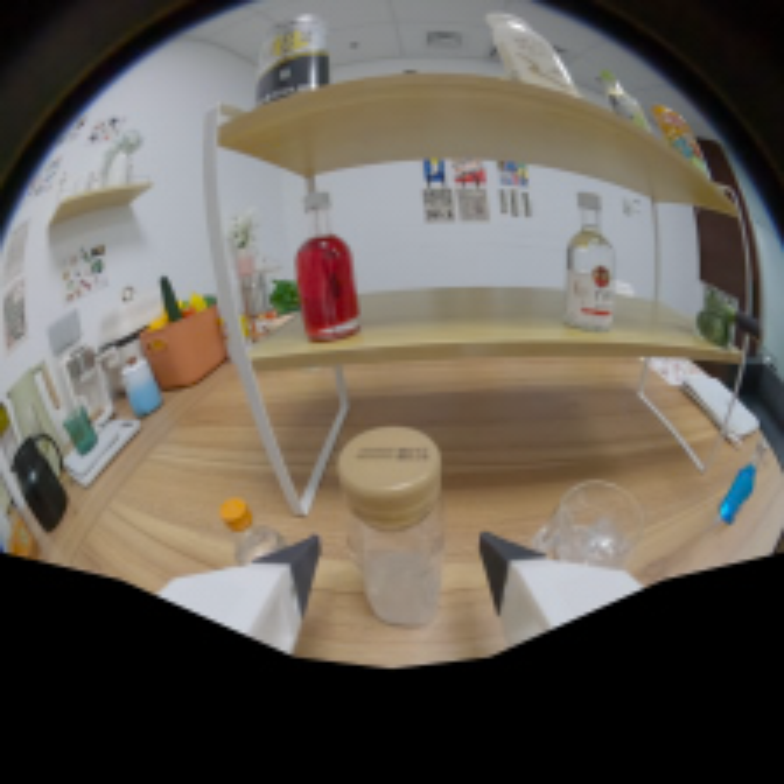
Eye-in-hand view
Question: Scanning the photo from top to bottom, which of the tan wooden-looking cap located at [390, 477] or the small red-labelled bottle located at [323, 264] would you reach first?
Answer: The small red-labelled bottle

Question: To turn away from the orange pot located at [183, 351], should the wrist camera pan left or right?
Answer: Right

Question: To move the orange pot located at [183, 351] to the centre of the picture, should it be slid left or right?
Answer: Right

